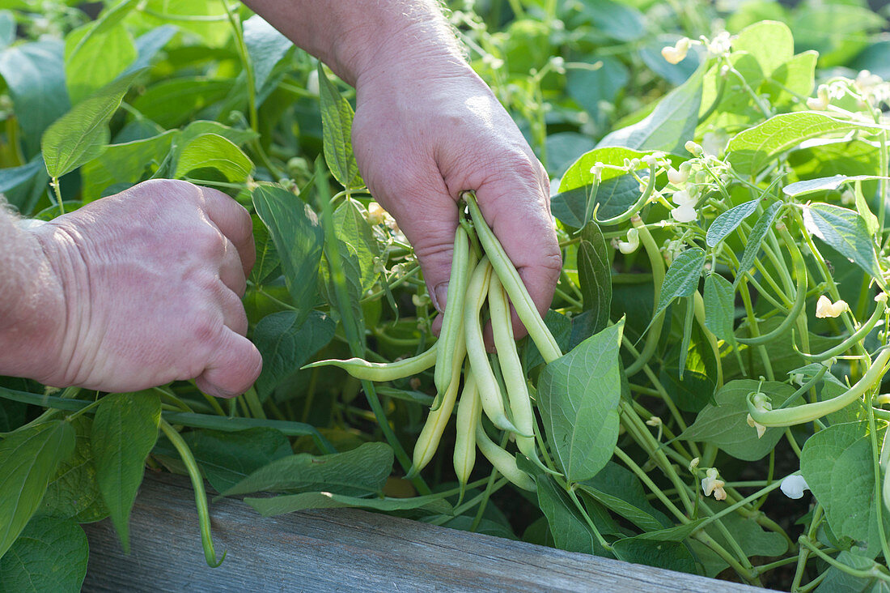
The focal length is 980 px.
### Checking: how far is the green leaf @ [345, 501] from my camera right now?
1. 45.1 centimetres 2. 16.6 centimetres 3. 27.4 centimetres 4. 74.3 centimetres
1

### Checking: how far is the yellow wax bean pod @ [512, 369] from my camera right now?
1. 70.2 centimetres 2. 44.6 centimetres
2

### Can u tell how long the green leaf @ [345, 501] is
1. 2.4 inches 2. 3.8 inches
2

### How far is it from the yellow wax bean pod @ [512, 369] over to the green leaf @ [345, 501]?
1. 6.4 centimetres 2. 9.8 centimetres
2

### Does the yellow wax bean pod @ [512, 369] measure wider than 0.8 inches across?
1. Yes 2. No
2

